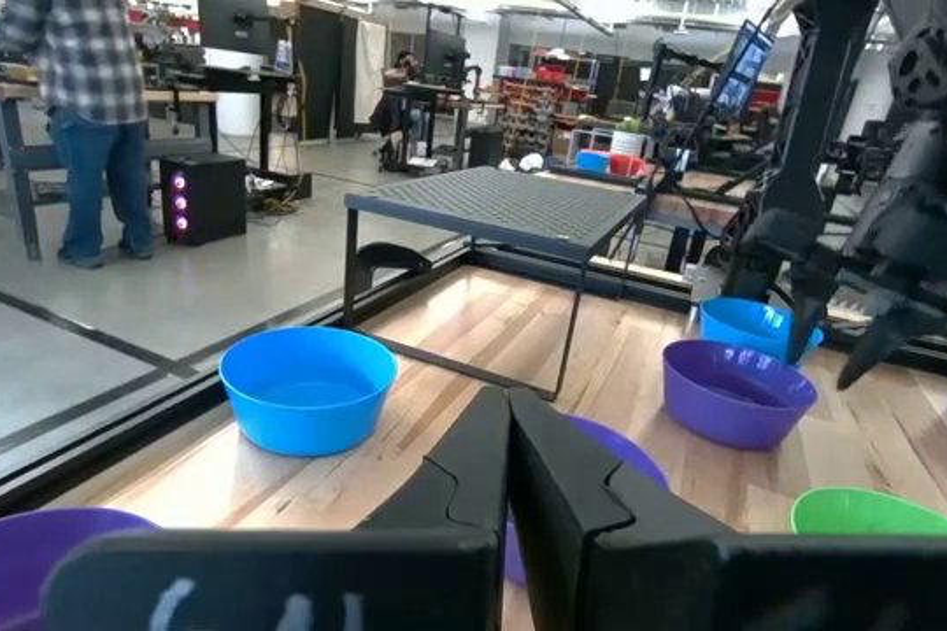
Q: With respect to the picture, does the purple bowl at (728,412) head down or up to reach the green bowl at (833,509)?
A: down
Q: Looking across the image horizontally, which side of the purple bowl at (728,412) are the gripper fingers on?
A: left
Q: Quick check: is the hand left or right of the green bowl at (833,509) in the frame?
A: left
Q: State whether the purple bowl at (728,412) lies to the right or left of the blue bowl at (307,375) as seen in the image.
A: right
Q: The green bowl at (833,509) is the goal: which vertical direction on screen gets the blue bowl at (307,375) there?
A: down
